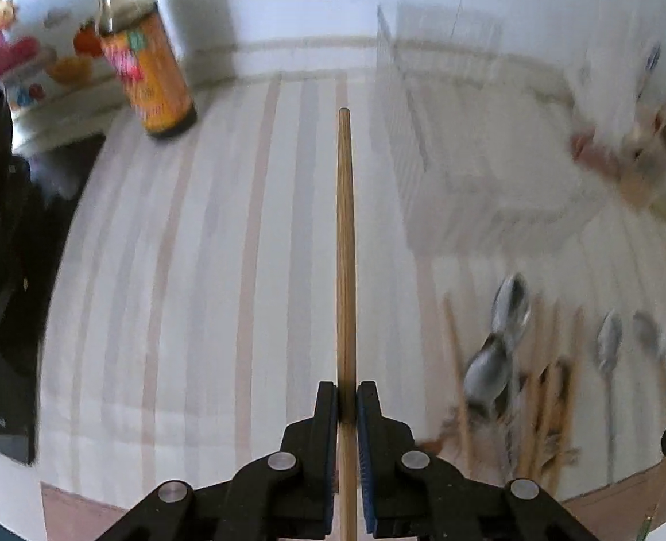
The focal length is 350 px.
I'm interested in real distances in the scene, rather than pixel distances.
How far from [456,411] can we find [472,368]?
34mm

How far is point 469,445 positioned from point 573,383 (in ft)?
0.36

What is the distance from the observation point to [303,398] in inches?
9.47

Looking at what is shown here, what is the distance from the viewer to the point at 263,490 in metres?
0.06

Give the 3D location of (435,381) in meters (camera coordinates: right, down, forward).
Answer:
(0.076, 0.081, 0.243)

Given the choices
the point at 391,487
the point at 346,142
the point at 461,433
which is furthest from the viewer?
the point at 461,433

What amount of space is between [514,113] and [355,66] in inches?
7.82

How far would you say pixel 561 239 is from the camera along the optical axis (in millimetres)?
286

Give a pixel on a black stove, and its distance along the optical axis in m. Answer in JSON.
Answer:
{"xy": [46, 231], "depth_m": 0.304}

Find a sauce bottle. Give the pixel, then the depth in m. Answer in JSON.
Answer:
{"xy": [146, 54], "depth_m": 0.245}

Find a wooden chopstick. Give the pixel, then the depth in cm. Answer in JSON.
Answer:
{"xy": [345, 255], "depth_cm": 13.4}

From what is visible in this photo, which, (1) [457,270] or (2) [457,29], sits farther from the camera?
(2) [457,29]

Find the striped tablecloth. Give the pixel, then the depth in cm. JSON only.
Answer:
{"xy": [227, 283], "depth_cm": 27.7}

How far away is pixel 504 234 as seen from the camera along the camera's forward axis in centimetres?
26.1

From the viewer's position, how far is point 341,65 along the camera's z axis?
1.237 ft

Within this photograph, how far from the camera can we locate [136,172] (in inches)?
12.97

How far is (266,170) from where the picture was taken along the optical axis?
0.32 metres

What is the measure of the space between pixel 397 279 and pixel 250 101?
0.861ft

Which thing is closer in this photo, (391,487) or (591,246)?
(391,487)

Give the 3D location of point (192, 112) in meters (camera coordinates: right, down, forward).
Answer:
(-0.156, -0.178, 0.344)

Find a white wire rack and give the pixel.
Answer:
[433,128]

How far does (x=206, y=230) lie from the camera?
0.976 feet
